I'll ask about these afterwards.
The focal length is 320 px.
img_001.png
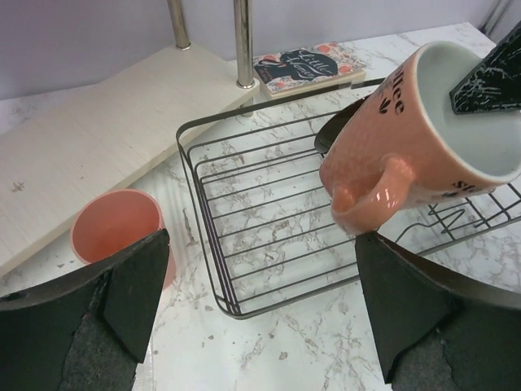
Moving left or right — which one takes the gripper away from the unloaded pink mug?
left
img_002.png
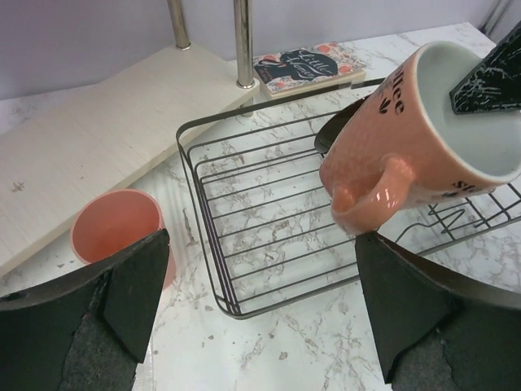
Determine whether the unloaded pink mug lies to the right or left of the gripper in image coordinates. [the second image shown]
right
